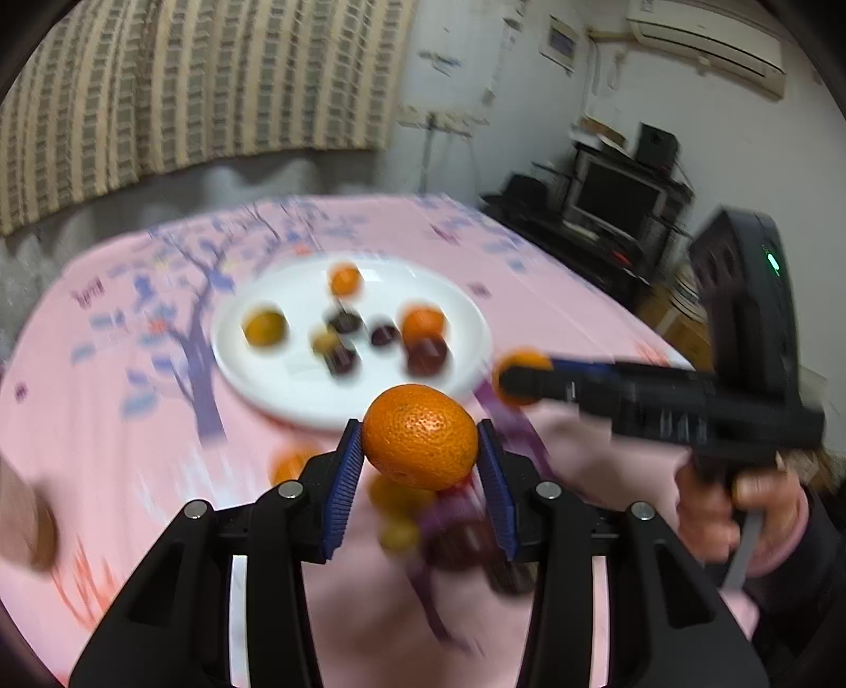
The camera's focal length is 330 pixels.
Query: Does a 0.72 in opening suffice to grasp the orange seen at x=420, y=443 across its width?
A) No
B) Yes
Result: A)
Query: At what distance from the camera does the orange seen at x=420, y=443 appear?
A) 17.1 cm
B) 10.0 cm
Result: B)
